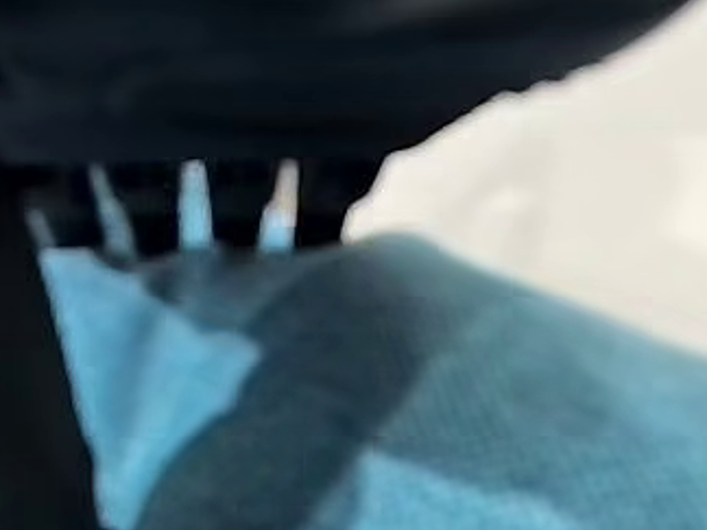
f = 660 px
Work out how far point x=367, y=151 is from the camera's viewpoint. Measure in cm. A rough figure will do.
8 cm
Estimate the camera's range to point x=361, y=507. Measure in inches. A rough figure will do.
3 in
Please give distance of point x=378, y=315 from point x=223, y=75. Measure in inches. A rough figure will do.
2 in
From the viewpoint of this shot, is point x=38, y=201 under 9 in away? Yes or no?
yes
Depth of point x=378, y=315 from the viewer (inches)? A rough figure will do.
4 in
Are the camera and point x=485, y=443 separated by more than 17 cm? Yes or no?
no
